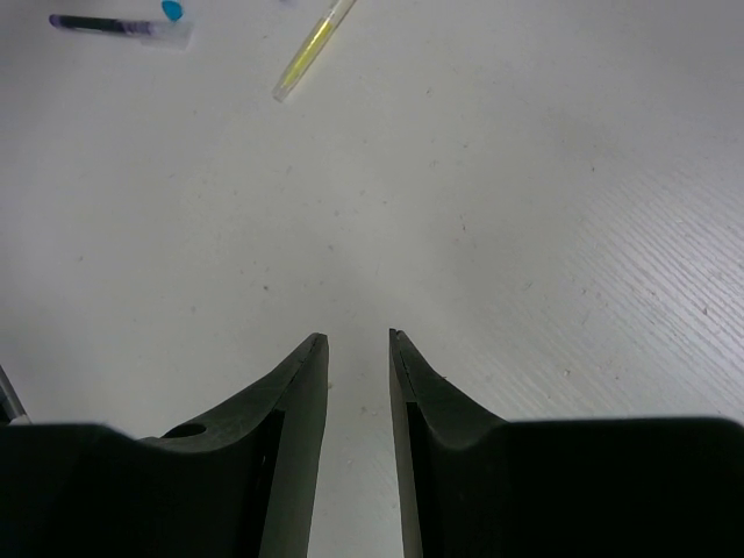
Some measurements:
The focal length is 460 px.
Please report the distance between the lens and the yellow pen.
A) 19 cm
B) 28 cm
B)
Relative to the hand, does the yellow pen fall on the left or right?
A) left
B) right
A)
